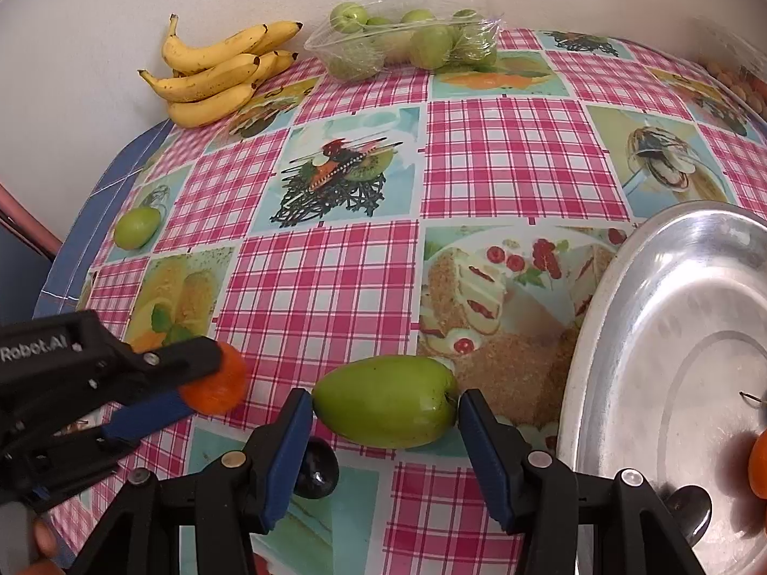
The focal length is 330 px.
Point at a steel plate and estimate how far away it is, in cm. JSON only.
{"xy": [655, 353], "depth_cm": 11.1}
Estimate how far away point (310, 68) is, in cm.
32.2
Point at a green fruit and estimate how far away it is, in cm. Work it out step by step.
Location: (394, 402)
Endpoints: (384, 355), (384, 448)
Apparent span = 448 − 355 = 93 px
Actual span ≈ 3.3 cm
Distance = focal length × actual span ÷ apparent span = 330 × 3.3 ÷ 93 = 11.7 cm
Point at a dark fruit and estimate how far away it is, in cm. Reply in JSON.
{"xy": [319, 468], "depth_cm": 11.9}
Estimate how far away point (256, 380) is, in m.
0.16
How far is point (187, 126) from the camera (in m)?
0.34
